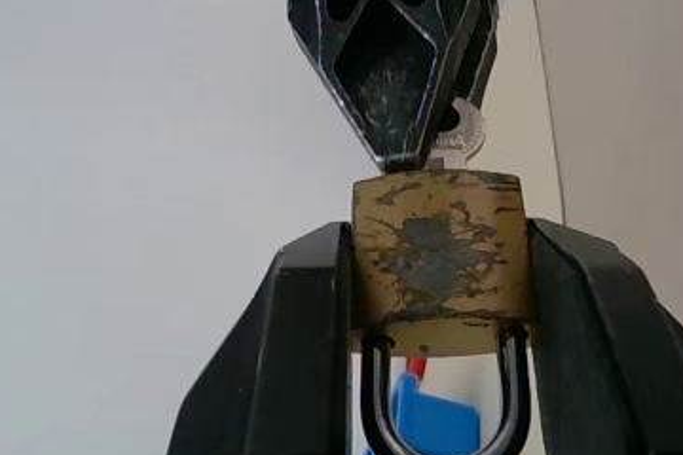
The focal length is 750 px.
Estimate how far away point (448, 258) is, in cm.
9.3
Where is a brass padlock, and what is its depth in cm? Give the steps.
Location: (441, 236)
Edge pixels: (441, 171), (445, 354)
Size in the image = √((445 - 441)² + (354 - 171)²) = 183 px
Physical size ≈ 2.4 cm
Depth = focal length · physical size / size in the image = 750 · 2.4 / 183 = 9.8 cm
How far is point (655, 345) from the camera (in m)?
0.069
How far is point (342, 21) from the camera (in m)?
0.106
